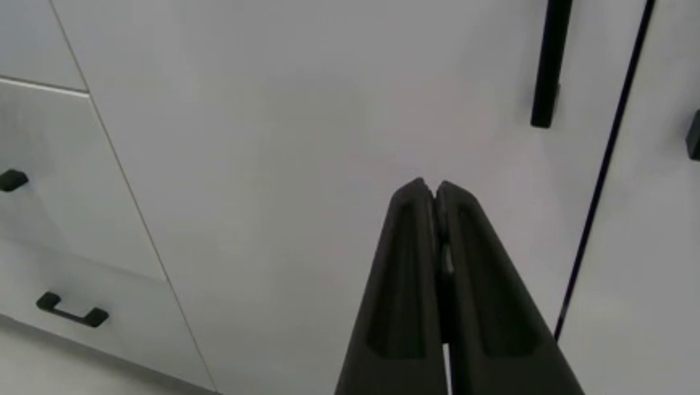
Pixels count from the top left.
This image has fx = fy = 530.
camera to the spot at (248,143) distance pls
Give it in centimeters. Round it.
About 39cm.
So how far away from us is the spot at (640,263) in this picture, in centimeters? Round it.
About 28cm.
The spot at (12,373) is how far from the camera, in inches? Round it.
About 34in.
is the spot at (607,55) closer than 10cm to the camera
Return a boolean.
False
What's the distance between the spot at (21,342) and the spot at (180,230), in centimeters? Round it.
About 61cm.
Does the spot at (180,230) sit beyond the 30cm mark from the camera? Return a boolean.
True
